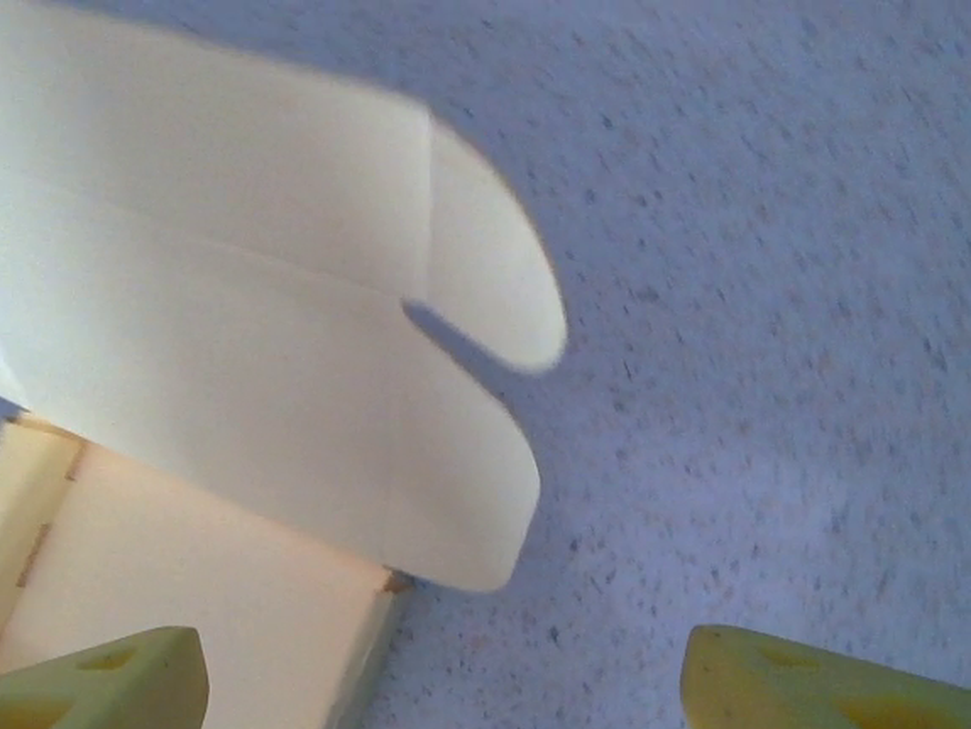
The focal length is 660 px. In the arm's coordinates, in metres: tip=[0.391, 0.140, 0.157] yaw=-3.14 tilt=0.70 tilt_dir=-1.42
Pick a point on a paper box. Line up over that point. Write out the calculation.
Paper box: pixel (164, 237)
Where the gripper would land: (491, 604)
Gap right in the image ≈ -0.064 m
Gap up in the image ≈ 0.083 m
Image right, in the arm's axes = (cos(yaw), sin(yaw)) = (cos(-3.14), sin(-3.14)) = (-1.000, -0.002)
Image up, in the arm's axes = (-sin(yaw), cos(yaw)) = (0.002, -1.000)
Move = gap right · image right + gap up · image up = -0.064 · (-1.000, -0.002) + 0.083 · (0.002, -1.000) = (0.064, -0.083) m
Goal = tip + move = (0.391, 0.140) + (0.064, -0.083) = (0.455, 0.057) m
Length of the move = √(0.064² + (-0.083)²) = 0.105 m
Lined up already (within 0.02 m)? 0.105 ≥ 0.02, so no
